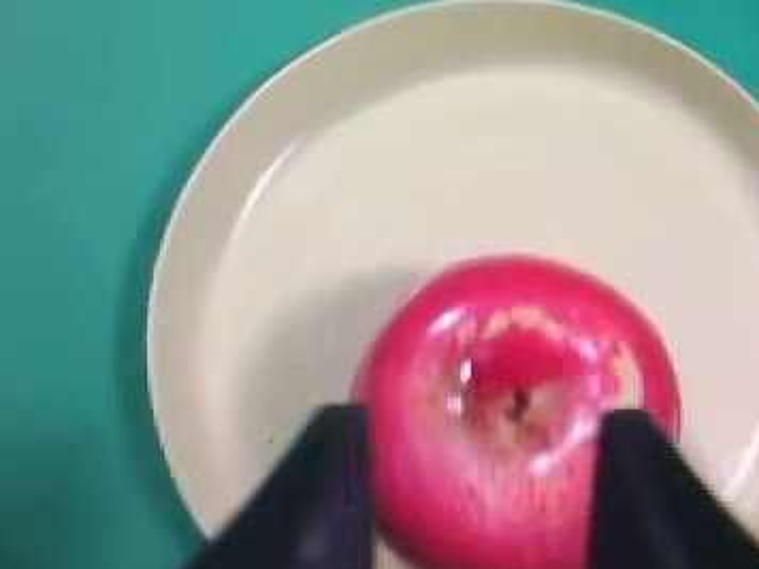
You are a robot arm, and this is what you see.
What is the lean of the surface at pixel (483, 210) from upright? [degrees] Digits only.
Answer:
89
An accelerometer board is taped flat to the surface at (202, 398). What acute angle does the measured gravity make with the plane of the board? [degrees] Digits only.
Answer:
51
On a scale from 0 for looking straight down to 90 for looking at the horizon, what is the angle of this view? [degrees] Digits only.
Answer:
11
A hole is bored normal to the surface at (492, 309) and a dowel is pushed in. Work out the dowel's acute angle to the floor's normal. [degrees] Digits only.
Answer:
11
